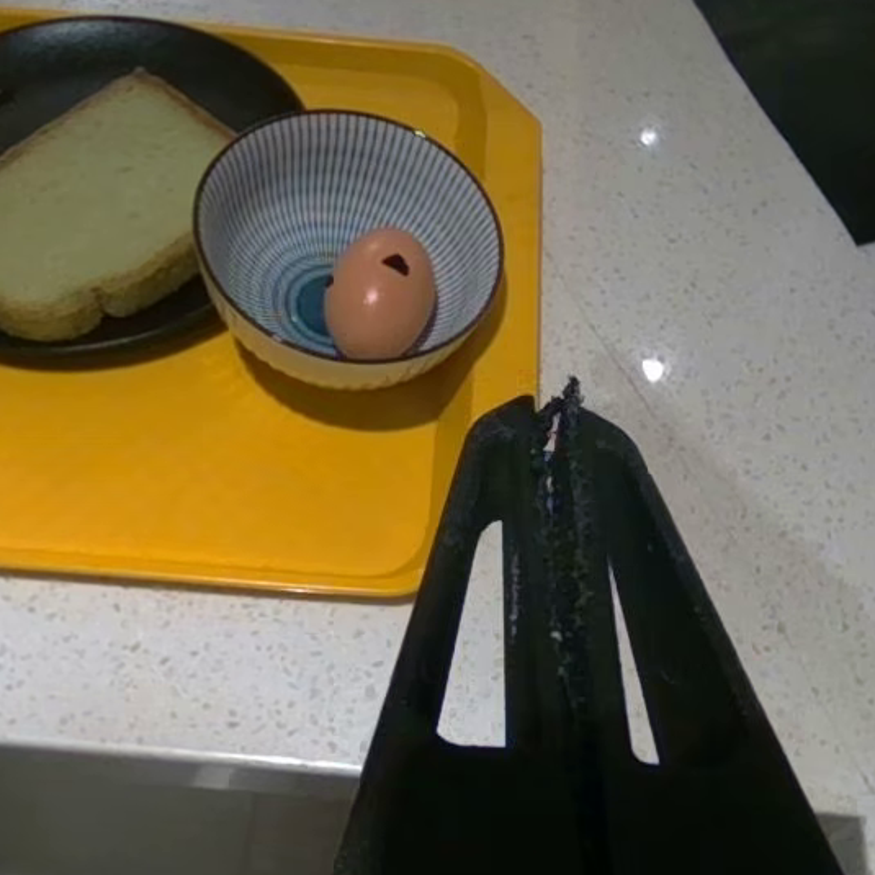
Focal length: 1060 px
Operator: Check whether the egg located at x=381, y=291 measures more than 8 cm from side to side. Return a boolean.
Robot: false
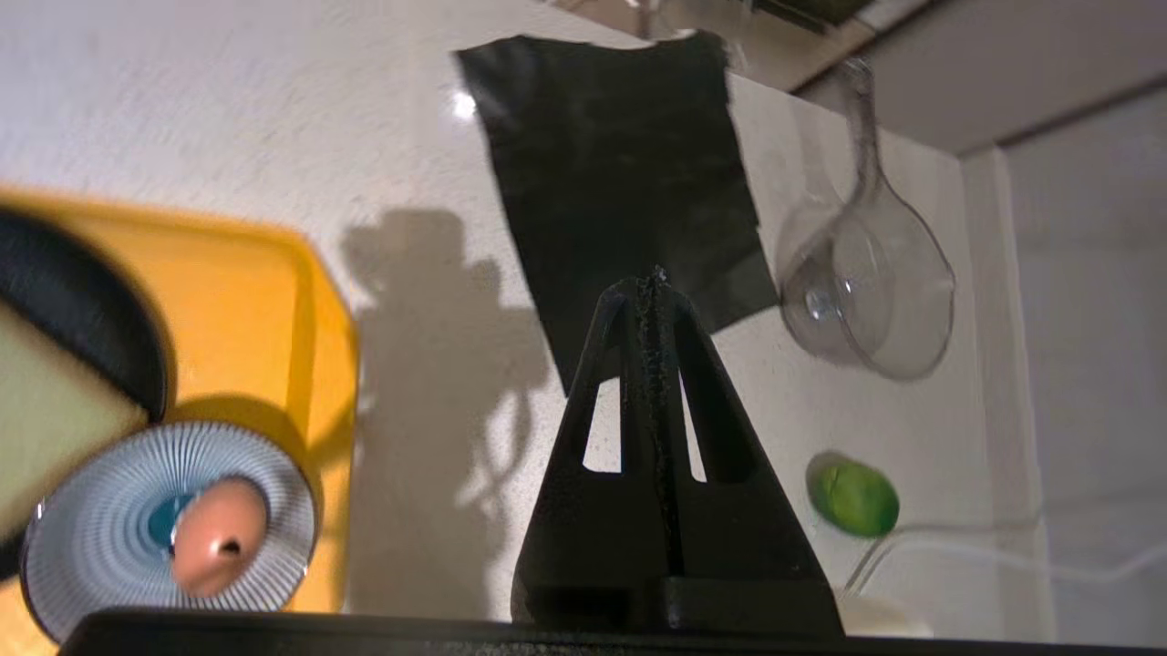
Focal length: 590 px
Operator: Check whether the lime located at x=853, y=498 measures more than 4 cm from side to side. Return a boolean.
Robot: true
